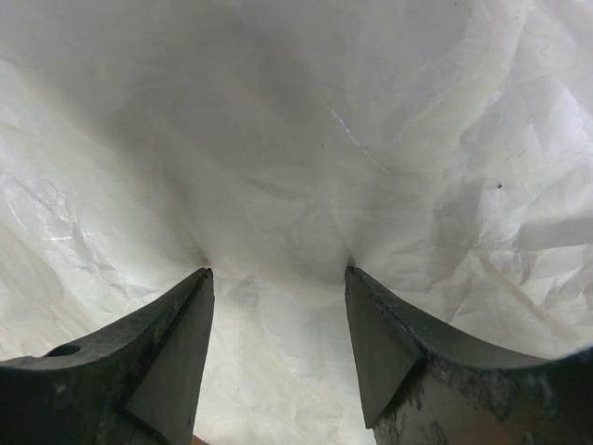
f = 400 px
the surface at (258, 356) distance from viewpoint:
18.3 cm
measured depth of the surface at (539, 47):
10.4 cm
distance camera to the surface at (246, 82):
11.9 cm
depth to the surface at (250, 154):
13.1 cm
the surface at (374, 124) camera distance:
12.0 cm
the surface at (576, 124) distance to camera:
11.2 cm
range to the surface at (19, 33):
12.1 cm
